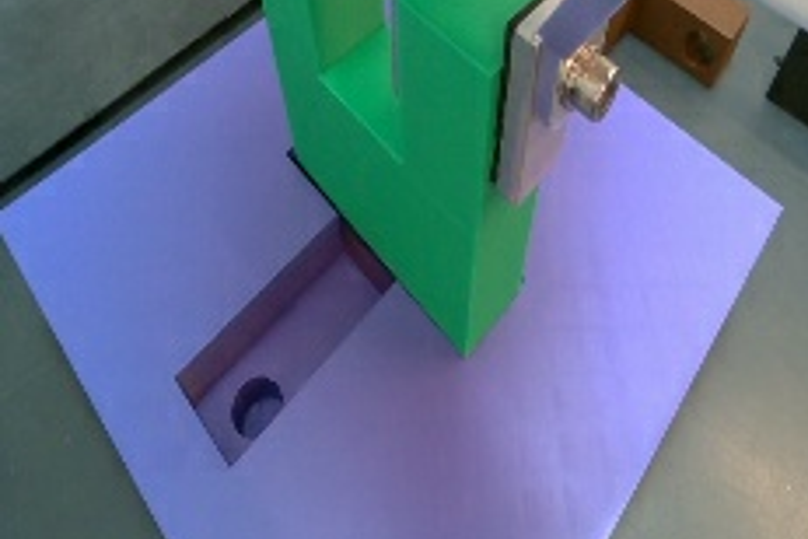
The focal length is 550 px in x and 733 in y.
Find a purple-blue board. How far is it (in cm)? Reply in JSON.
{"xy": [417, 505], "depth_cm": 17.2}
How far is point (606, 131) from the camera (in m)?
0.246
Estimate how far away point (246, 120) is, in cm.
24.3
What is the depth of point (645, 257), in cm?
21.5
